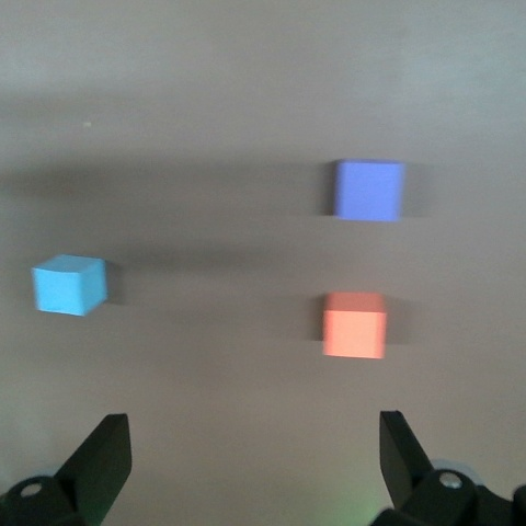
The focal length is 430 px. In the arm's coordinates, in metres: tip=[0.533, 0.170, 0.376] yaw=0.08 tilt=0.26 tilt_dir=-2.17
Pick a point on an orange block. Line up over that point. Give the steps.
Orange block: at (354, 315)
Where the gripper would land: (322, 217)
Gap right in the picture: about 0.042 m
Gap up in the picture: about -0.102 m
Picture right, in the arm's axes = (cos(yaw), sin(yaw)) = (cos(0.08), sin(0.08)) = (0.997, 0.080)
Picture up, in the arm's axes = (-sin(yaw), cos(yaw)) = (-0.080, 0.997)
Move = gap right * picture right + gap up * picture up = 0.042 * (0.997, 0.080) + (-0.102) * (-0.080, 0.997) = (0.050, -0.098) m
New position = tip + move = (0.533, 0.170) + (0.050, -0.098) = (0.583, 0.072) m
Length of the move = sqrt(0.050^2 + (-0.098)^2) = 0.110 m
Lined up to begin with (within 0.02 m)? 0.110 >= 0.02, so no
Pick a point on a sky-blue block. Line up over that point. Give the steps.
Sky-blue block: at (69, 282)
Where the gripper would land: (322, 217)
Gap right in the picture: about -0.308 m
Gap up in the picture: about -0.074 m
Picture right, in the arm's axes = (cos(yaw), sin(yaw)) = (cos(0.08), sin(0.08)) = (0.997, 0.080)
Picture up, in the arm's axes = (-sin(yaw), cos(yaw)) = (-0.080, 0.997)
Move = gap right * picture right + gap up * picture up = -0.308 * (0.997, 0.080) + (-0.074) * (-0.080, 0.997) = (-0.301, -0.098) m
New position = tip + move = (0.533, 0.170) + (-0.301, -0.098) = (0.232, 0.072) m
Length of the move = sqrt((-0.301)^2 + (-0.098)^2) = 0.317 m
Lined up to begin with (within 0.02 m)? 0.317 >= 0.02, so no
